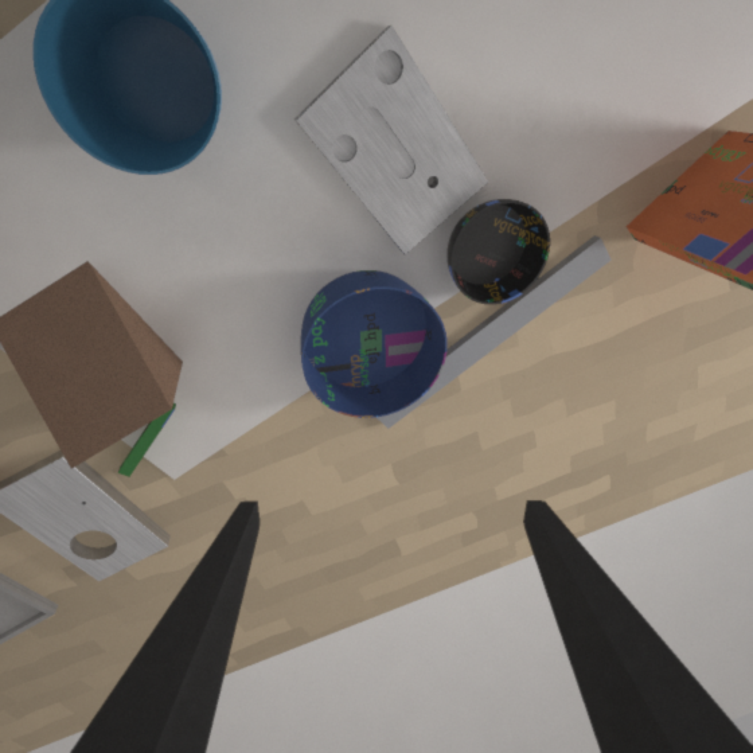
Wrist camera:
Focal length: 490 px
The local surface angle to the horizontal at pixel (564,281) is 0°.
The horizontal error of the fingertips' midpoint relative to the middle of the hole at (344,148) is 69 millimeters.
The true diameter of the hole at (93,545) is 41 millimeters.
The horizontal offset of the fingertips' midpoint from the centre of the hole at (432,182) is 106 millimeters.
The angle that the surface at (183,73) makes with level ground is 0°.
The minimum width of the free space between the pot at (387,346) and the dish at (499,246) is 26 millimeters.
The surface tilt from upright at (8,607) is 90°.
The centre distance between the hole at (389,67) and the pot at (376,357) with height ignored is 198 millimeters.
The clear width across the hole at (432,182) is 9 millimeters.
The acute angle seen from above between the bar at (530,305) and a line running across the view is 38°.
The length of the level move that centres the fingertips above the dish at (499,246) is 157 millimeters.
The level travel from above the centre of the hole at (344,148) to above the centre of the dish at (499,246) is 145 millimeters.
